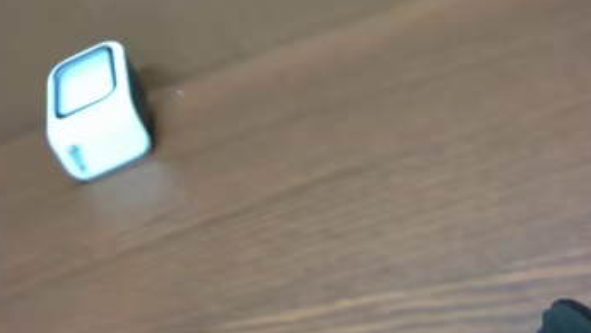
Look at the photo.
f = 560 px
Measured from the camera, point column 310, row 221 is 38.3 cm away.
Between point column 566, row 209 and point column 588, row 57, the object deeper in the scene is point column 588, row 57.
From the lens, point column 550, row 105 is about 38.0 cm away.
Taking depth into account, point column 588, row 57 and point column 127, row 251 are 37.6 cm apart.
From the viewpoint of this photo, point column 127, row 251 is 43.5 cm away.
The z-distance from the camera to point column 21, row 62 is 67.6 cm.
Relative to the camera, point column 402, row 93 sits at a depth of 46.1 cm.
